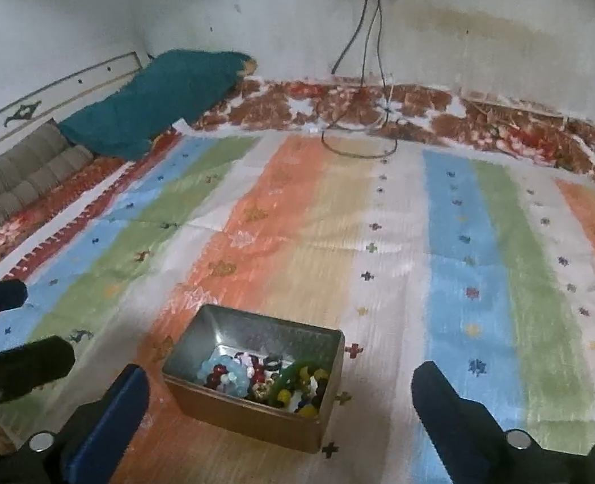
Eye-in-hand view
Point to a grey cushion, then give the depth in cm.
(26, 172), 69.3 cm
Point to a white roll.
I can't see the white roll here.
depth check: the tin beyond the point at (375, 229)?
Nope
